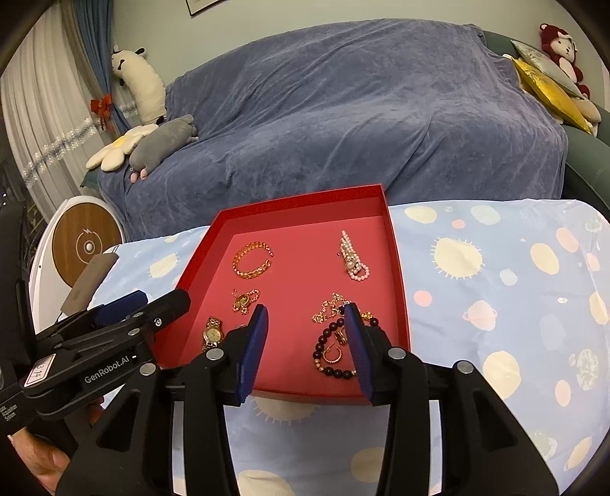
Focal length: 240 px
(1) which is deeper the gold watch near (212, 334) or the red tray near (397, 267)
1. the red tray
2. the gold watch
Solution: 2
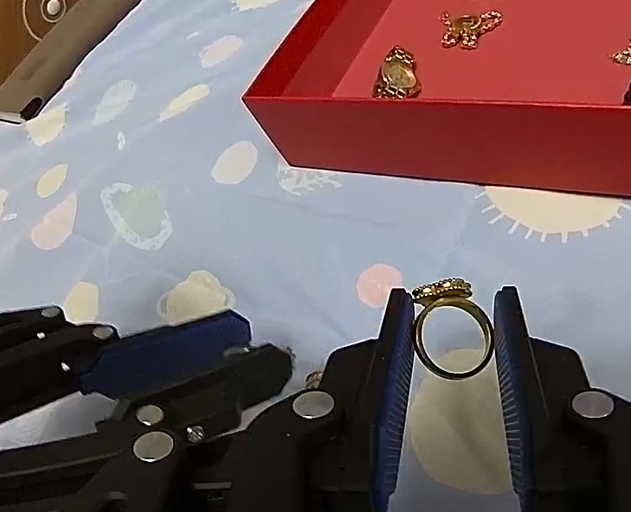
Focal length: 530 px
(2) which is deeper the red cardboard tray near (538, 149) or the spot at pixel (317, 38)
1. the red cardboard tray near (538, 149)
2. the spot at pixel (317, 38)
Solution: 2
